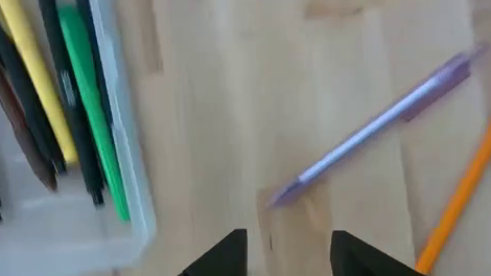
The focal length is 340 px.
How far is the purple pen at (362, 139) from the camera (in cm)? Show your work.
Physical span ~ 16.4 cm
Endpoints: (277, 204), (485, 48)
Apparent span = sqrt((485 - 277)**2 + (204 - 48)**2) = 260 px
Depth = focal length * physical span / apparent span = 340 * 16.4 / 260 = 21.4 cm
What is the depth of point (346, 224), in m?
0.223
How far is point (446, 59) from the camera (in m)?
0.212
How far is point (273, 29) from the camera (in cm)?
20.6
